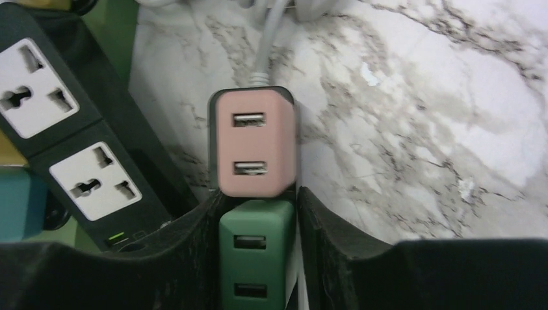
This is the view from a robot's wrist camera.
(1) For pixel x=196, y=114 and pixel x=249, y=95, which is farther from the camera?
Solution: pixel x=196, y=114
(2) For pixel x=482, y=106 and pixel x=215, y=199, which is farther from the camera?
Solution: pixel x=482, y=106
(3) For pixel x=129, y=248 and pixel x=12, y=92, which is farther from the camera?
Solution: pixel x=12, y=92
(4) Quick one: depth of pixel x=485, y=22?
Solution: 0.160 meters
(5) How far is pixel x=482, y=106 from pixel x=215, y=199?
Solution: 0.158 meters
(6) Between pixel x=129, y=248 and pixel x=249, y=95, what's the distance?
Solution: 0.069 meters
